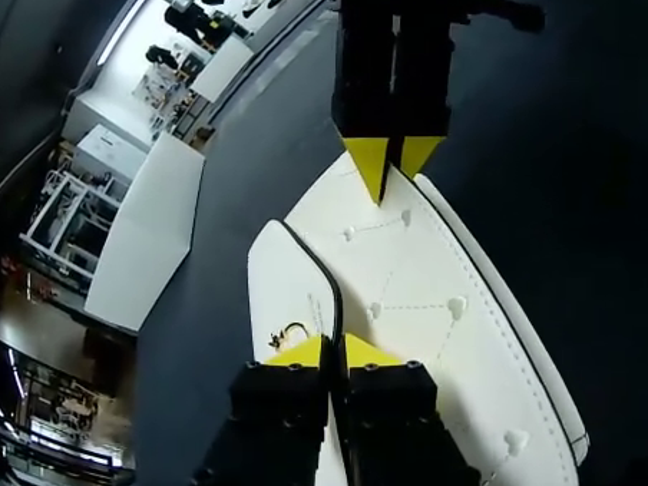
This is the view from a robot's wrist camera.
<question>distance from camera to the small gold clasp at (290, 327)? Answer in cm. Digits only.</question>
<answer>15.7</answer>
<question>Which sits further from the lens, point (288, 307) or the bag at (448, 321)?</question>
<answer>point (288, 307)</answer>
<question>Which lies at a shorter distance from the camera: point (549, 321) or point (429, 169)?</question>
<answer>point (549, 321)</answer>
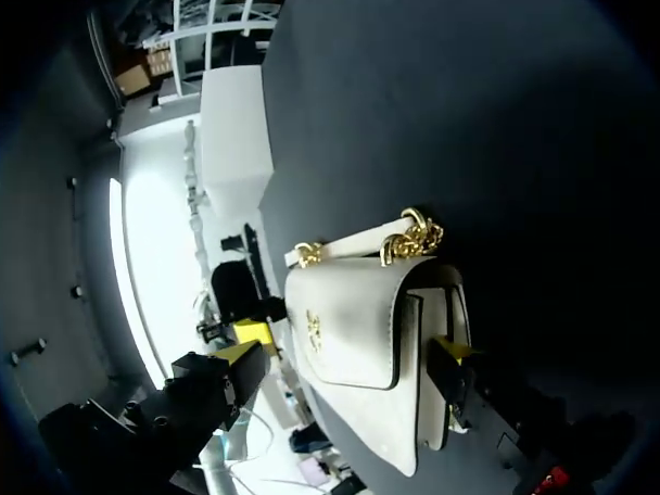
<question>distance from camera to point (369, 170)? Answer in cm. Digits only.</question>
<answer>16.1</answer>
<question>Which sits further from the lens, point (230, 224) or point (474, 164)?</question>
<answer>point (230, 224)</answer>
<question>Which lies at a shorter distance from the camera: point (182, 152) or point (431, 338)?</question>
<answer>point (431, 338)</answer>
